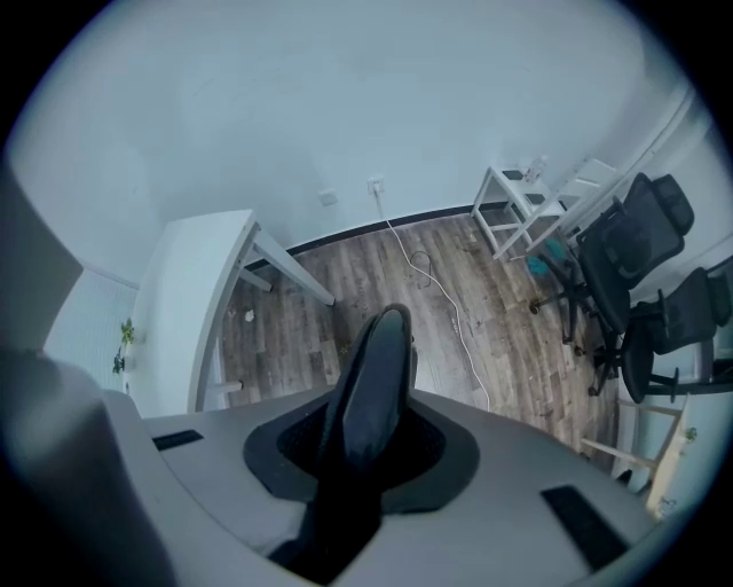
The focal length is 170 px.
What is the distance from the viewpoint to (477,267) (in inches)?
39.44

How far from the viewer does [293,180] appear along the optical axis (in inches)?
26.49

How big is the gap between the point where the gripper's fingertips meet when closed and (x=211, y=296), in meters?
0.366

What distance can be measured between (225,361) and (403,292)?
1360 mm

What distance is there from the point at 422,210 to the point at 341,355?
105.0 cm

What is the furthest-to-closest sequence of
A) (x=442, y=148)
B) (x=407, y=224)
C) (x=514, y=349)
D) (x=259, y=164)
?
(x=407, y=224) > (x=514, y=349) > (x=442, y=148) > (x=259, y=164)

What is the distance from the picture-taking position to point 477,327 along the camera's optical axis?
90.5 centimetres

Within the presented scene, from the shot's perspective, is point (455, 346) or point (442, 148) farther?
point (455, 346)

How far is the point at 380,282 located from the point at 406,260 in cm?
21.7

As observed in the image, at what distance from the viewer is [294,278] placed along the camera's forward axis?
630mm

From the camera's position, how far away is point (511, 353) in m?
0.833

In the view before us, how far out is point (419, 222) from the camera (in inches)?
44.71

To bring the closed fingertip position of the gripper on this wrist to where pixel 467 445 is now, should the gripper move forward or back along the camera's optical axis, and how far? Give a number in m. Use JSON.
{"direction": "back", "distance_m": 0.055}

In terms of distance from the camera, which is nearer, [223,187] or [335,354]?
[223,187]

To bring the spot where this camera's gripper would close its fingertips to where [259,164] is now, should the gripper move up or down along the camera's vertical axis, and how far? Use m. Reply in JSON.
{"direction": "up", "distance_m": 0.603}

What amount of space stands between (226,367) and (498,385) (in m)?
1.808

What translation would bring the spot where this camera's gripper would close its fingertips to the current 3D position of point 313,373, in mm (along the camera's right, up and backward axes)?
(-311, -397, -834)

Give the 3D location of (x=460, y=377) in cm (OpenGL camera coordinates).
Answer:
(52.1, -45.2, -84.1)

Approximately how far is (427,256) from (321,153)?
0.824m

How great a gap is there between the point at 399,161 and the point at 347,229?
0.525 meters

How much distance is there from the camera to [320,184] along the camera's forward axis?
72.9 centimetres

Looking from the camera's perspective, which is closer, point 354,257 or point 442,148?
point 442,148

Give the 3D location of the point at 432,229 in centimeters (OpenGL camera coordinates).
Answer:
(44.9, 46.2, -111.0)

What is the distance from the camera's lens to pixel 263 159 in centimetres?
53.4

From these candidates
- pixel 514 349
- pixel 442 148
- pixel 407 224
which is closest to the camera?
pixel 442 148

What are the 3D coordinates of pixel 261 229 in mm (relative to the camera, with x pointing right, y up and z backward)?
(-283, 179, -404)

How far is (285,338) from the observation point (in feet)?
3.334
